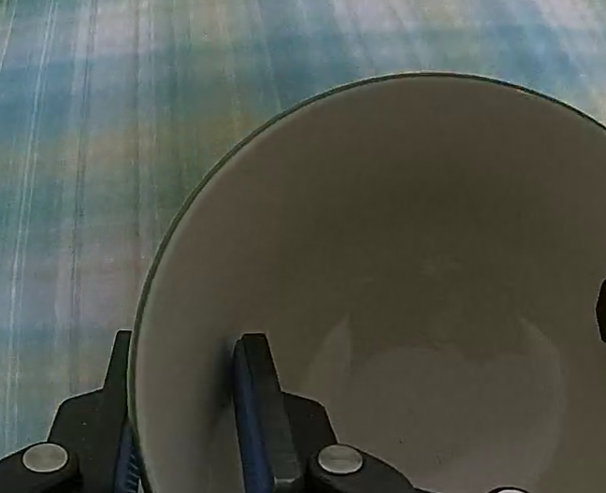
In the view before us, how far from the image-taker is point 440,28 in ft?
1.20

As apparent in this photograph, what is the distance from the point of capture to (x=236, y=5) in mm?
365

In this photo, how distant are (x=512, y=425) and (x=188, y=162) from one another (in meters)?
0.22

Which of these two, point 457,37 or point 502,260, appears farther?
point 457,37

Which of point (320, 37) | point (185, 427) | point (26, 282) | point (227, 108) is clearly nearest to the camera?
point (185, 427)

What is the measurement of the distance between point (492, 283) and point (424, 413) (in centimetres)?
3.9

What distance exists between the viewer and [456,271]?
0.494ft

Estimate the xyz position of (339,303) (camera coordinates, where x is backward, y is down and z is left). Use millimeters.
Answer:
(-148, 15, -10)

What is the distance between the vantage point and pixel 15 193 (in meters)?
0.28

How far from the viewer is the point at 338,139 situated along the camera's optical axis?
0.12 metres

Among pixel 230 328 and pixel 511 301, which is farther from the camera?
pixel 511 301

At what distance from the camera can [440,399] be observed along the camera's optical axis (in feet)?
0.49

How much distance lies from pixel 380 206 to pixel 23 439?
0.19 m

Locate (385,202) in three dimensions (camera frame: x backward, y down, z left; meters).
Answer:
(-0.141, -0.010, -0.021)

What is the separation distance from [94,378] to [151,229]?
0.08 metres

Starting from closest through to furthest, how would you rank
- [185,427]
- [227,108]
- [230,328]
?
[185,427], [230,328], [227,108]

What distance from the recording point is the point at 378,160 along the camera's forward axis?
0.437 feet

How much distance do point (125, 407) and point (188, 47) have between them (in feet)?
0.98

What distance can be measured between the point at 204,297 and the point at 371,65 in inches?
10.68

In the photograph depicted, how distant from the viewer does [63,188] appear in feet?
0.95

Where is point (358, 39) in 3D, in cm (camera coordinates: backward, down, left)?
(-35.4, -13.1, -3.9)

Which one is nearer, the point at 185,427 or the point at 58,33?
the point at 185,427

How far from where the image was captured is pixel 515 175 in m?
0.14
